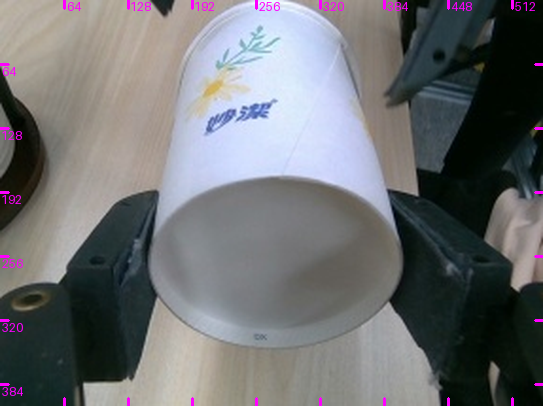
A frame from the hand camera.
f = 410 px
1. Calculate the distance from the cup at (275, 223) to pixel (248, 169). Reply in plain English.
Straight line: 11 mm.
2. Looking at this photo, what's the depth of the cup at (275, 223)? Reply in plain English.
Close to 70 mm.
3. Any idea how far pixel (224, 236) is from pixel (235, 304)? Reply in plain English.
Close to 18 mm.
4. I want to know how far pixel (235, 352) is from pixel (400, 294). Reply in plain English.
It's about 115 mm.
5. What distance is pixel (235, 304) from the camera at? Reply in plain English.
About 81 mm from the camera.
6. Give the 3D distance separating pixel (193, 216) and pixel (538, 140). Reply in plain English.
They're about 1473 mm apart.
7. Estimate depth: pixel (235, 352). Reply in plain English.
Roughly 182 mm from the viewpoint.
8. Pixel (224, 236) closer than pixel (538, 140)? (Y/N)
Y.
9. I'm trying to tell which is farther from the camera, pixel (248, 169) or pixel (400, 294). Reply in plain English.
Pixel (400, 294) is deeper.
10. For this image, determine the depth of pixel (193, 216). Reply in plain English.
It's 68 mm away.
